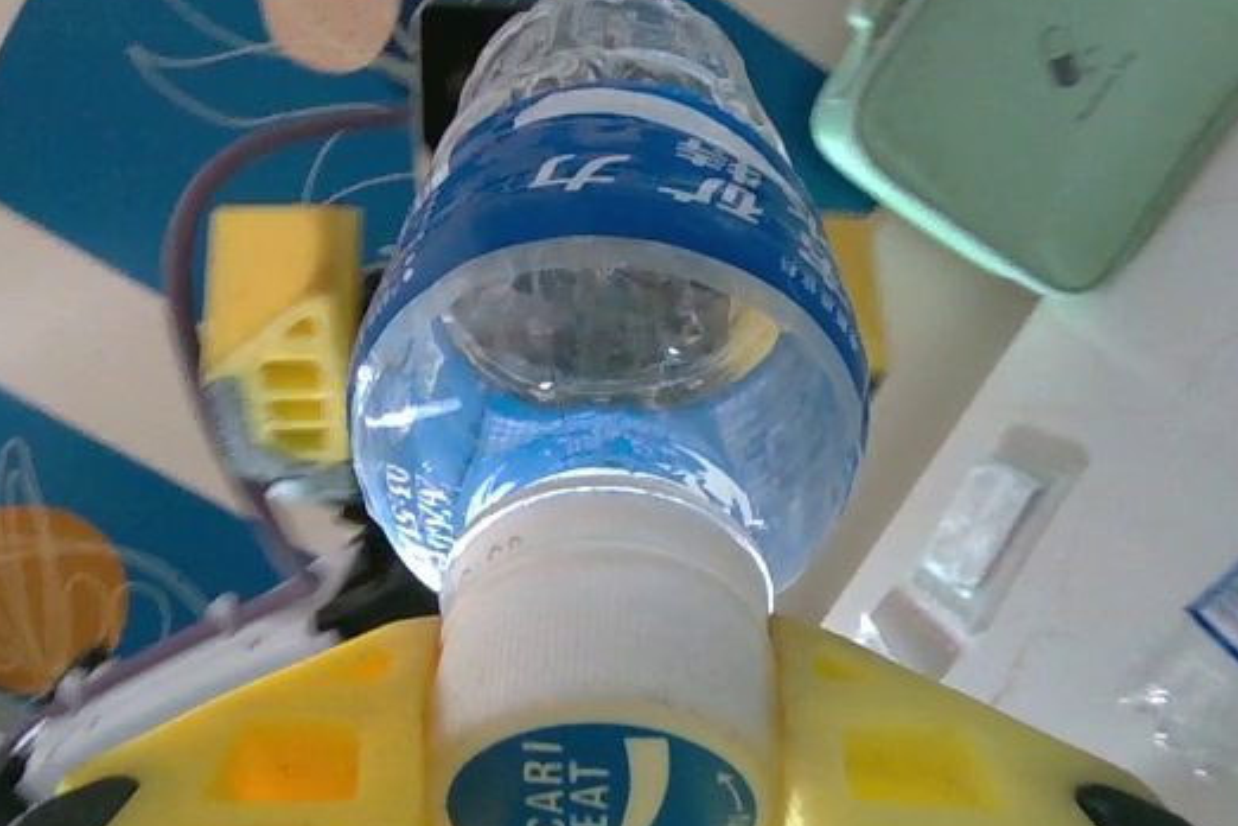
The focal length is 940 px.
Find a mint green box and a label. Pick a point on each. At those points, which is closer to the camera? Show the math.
Mint green box: at (1066, 29), depth ≈ 58.4 cm
Label: at (577, 808), depth ≈ 6.1 cm
Depths: 6.1 < 58.4
Answer: label
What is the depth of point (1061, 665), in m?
0.499
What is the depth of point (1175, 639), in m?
0.383
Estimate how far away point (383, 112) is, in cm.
68.6
